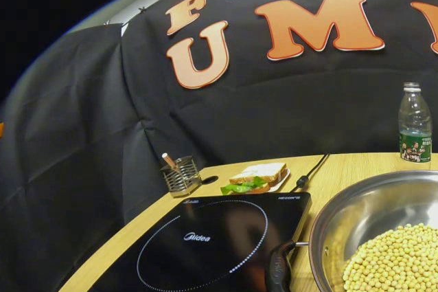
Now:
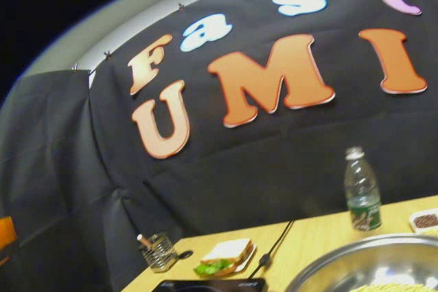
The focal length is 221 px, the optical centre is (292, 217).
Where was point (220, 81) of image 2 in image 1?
[266, 21]
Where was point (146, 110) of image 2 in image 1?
[183, 46]
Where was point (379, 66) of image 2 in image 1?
[429, 32]
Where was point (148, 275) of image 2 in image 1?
[166, 200]
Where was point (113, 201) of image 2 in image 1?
[136, 132]
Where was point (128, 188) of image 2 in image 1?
[153, 120]
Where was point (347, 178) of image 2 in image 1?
[402, 108]
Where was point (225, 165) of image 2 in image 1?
[264, 96]
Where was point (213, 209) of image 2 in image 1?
[244, 140]
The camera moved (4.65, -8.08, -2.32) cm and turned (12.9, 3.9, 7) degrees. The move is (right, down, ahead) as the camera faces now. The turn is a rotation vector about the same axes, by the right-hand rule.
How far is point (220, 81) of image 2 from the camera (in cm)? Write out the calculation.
Same point in image 1: (266, 21)
Lens distortion: too large to triangulate
Estimated depth ≈ 56.8 cm
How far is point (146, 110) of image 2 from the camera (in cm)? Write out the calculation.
Same point in image 1: (183, 46)
Lens distortion: too large to triangulate
Estimated depth ≈ 64.4 cm
